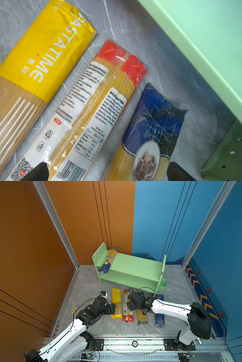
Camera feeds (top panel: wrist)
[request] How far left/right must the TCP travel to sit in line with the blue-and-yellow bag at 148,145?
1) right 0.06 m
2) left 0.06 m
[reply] 1
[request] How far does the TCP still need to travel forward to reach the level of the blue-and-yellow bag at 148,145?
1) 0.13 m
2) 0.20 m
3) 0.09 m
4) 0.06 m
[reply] 4
